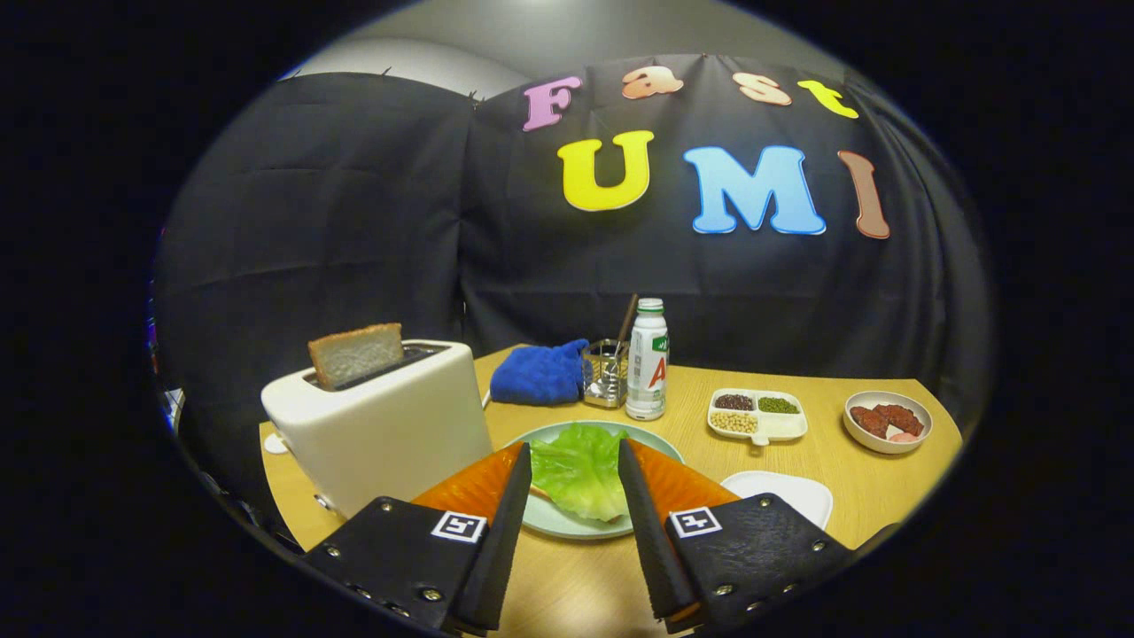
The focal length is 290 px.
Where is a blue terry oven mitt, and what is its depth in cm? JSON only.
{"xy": [539, 372], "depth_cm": 51.8}
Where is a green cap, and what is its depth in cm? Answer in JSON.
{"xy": [650, 305], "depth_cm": 39.5}
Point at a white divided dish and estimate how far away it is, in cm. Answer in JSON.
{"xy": [757, 416], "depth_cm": 35.2}
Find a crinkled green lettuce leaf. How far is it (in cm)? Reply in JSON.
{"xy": [580, 470], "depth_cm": 26.5}
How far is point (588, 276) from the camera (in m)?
0.81
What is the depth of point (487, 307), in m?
1.03
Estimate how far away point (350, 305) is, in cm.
69.4
